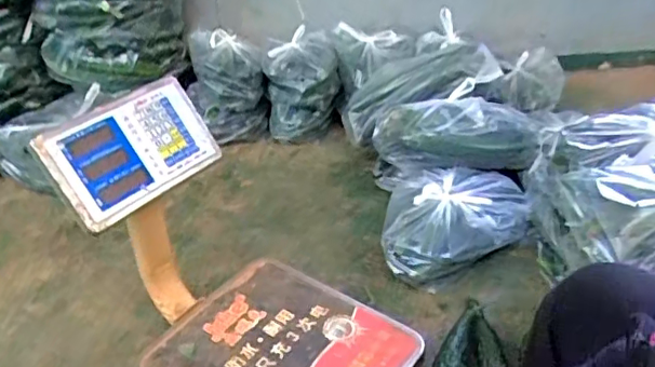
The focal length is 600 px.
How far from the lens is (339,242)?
52.43 inches

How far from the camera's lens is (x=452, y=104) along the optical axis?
1.232m

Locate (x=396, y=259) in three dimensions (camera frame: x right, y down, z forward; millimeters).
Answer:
(120, 133, 1056)

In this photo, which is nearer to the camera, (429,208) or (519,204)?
(429,208)

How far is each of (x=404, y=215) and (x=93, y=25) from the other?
858 millimetres

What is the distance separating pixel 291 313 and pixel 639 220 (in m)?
0.510

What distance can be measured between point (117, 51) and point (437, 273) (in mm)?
907

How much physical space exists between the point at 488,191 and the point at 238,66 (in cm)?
63.0

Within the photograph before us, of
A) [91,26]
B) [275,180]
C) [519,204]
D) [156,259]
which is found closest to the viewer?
[156,259]

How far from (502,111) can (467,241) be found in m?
0.307

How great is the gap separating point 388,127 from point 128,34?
65.4 cm

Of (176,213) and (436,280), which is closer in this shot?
(436,280)

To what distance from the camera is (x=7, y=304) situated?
1150mm

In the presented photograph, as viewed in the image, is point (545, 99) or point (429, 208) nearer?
point (429, 208)

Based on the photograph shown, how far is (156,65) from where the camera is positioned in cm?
145.1

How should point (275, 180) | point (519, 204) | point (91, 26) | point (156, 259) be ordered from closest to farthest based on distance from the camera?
1. point (156, 259)
2. point (519, 204)
3. point (91, 26)
4. point (275, 180)

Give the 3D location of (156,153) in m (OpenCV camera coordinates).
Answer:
(-0.244, -0.042, 0.859)

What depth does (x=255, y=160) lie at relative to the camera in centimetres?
153.4

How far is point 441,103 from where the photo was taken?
1220mm

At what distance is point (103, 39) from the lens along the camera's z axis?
4.641 ft

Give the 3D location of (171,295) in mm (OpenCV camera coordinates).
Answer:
(-257, 184, 996)

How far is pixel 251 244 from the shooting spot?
1310 mm

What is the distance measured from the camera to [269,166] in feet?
5.112
